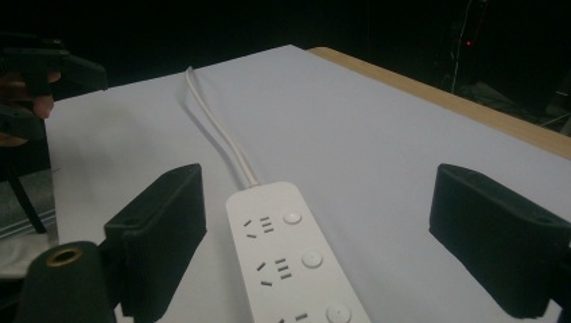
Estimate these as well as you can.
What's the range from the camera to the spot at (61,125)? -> ~42.2 centimeters
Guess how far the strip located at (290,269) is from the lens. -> ~20.5 centimeters
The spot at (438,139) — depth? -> ~37.7 centimeters
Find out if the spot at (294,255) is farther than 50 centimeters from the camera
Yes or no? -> no
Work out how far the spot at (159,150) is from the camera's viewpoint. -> ~37.2 centimeters
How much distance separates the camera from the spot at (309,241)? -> ~22.3 centimeters
